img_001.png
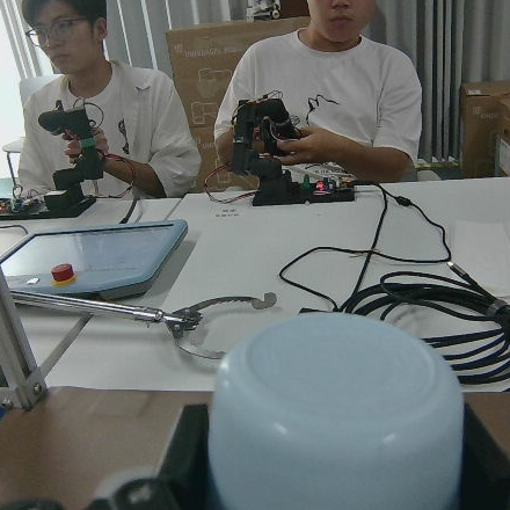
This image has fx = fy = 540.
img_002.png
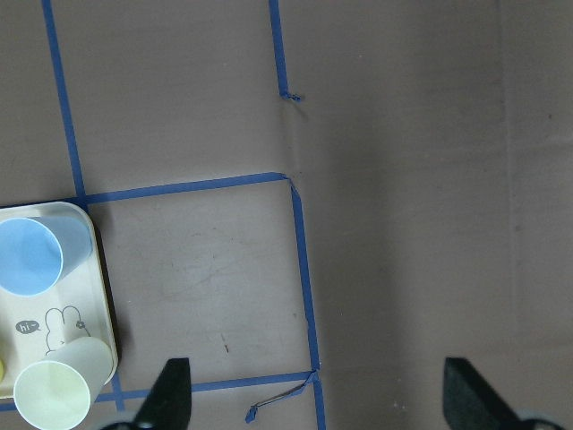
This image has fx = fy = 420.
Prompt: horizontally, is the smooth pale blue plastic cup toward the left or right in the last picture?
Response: left

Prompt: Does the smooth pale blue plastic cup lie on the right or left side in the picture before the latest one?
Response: right

